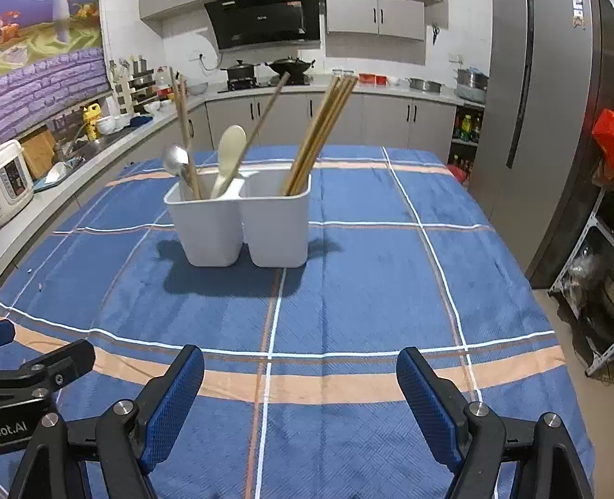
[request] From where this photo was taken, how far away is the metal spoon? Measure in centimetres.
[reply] 31.0
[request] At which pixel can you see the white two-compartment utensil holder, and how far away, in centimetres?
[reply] <237, 224>, 29.0 cm
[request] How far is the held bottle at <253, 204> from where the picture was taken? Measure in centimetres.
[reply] no held bottle in this image
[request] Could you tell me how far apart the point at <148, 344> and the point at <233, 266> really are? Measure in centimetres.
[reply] 13.5
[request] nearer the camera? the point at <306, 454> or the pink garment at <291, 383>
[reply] can't see any pink garment
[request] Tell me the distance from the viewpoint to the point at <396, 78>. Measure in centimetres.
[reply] 219.1
